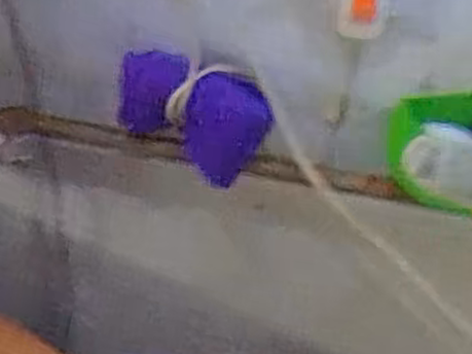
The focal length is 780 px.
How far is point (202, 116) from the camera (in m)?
0.681
